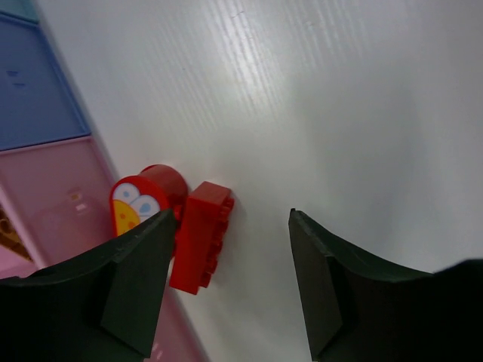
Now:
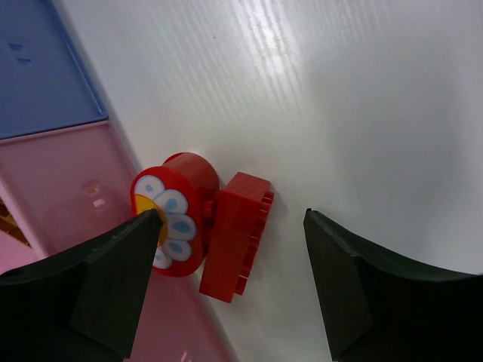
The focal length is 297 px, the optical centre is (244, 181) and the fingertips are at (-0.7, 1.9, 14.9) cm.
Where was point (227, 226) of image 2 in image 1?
[193, 227]
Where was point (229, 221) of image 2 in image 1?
[194, 222]
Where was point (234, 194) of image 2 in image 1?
[200, 200]
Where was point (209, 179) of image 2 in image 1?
[179, 187]
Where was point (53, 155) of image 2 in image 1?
[42, 166]
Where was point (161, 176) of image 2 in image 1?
[137, 184]
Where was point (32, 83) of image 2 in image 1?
[26, 103]
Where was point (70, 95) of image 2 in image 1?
[57, 113]
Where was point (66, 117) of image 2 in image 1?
[54, 132]
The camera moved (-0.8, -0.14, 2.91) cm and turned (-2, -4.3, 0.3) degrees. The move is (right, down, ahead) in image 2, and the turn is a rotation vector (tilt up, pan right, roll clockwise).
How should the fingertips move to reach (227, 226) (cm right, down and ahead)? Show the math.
Match in image 1: (193, 227)
Lens distortion: small
Corrected for the turn = (193, 227) rotated by (2, 4.3, -0.3) degrees = (216, 216)
Shift in x = 216 - 227 = -11 px
Pixels from centre = 216 - 244 = -28 px
Depth = (focal length × move right - pixels from centre × move ahead) / shift = (297 × (-0.8) - (-28) × 2.91) / (-11) = (-237.6 - (-81.48)) / (-11) = -156.12 / (-11) = 14.2 cm
Right of the camera = (x - centre x) × depth / focal length = (227 - 244) × 14.2 / 297 = -0.8 cm
Down from the camera = (y - centre y) × depth / focal length = (226 - 181) × 14.2 / 297 = 2.2 cm
From the fingertips = (right, down, depth) - fingertips = (-0.8, 2.2, 14.2) - (-0.7, 1.9, 14.9) = (-0.1, 0.3, -0.7) cm
Between the fingers? yes
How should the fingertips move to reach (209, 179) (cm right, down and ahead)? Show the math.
Match in image 1: (179, 187)
Lens distortion: small
Corrected for the turn = (179, 187) rotated by (2, 4.3, -0.3) degrees = (202, 177)
Shift in x = 202 - 209 = -7 px, too small to triangulate
Depth ≈ 15.9 cm
Right of the camera = (x - centre x) × depth / focal length = (209 - 244) × 15.9 / 297 = -1.9 cm
Down from the camera = (y - centre y) × depth / focal length = (179 - 181) × 15.9 / 297 = -0.1 cm
From the fingertips = (right, down, depth) - fingertips = (-1.9, -0.1, 15.9) - (-0.7, 1.9, 14.9) = (-1.2, -2.0, 1.0) cm
Between the fingers? no
